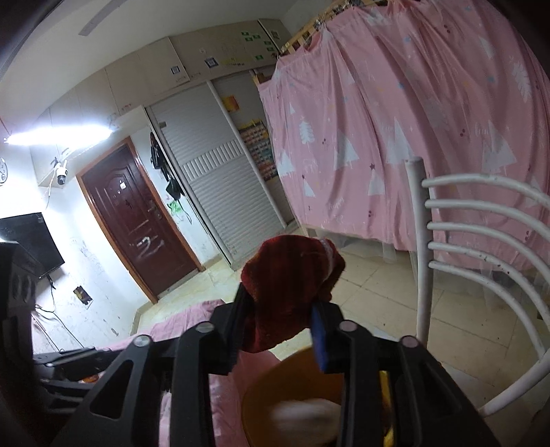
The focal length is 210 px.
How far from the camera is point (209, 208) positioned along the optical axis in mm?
2012

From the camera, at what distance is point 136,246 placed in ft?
7.419

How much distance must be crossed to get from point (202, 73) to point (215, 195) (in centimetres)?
140.7

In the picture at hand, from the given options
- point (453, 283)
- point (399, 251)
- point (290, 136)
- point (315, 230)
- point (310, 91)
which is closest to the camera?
point (453, 283)

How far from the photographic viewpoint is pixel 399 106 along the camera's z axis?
688 mm

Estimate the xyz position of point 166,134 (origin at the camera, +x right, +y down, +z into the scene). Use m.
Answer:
(-1.075, -0.978, 1.698)

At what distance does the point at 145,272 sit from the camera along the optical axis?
234.3 cm

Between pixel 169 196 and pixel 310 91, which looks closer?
pixel 310 91

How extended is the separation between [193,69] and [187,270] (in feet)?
8.033

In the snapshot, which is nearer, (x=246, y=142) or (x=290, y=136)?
(x=290, y=136)

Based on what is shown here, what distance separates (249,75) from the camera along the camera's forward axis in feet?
6.517

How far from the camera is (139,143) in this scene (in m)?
2.025

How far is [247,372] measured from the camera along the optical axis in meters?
0.265

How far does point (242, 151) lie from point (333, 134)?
1213mm

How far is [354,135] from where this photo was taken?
1.006 m

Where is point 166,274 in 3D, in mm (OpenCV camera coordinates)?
(-1431, 522, 2476)

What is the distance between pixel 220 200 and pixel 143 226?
1.157 meters

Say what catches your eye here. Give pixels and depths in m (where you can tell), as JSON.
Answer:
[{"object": "grey sock", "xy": [303, 413]}, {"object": "red sock", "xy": [289, 289], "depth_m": 0.103}]
